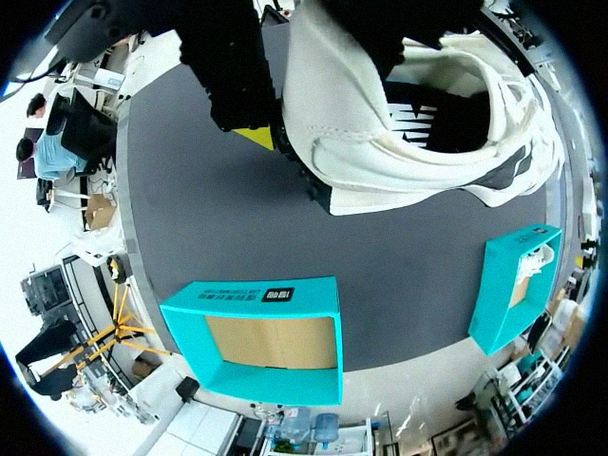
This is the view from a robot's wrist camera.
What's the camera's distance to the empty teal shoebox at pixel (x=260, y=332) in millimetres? 453
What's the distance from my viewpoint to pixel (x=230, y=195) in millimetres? 422
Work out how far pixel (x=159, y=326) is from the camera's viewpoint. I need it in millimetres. 546
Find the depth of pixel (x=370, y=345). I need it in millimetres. 417
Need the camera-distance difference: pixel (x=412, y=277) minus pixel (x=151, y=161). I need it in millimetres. -74
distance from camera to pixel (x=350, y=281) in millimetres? 404
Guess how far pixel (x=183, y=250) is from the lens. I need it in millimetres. 467
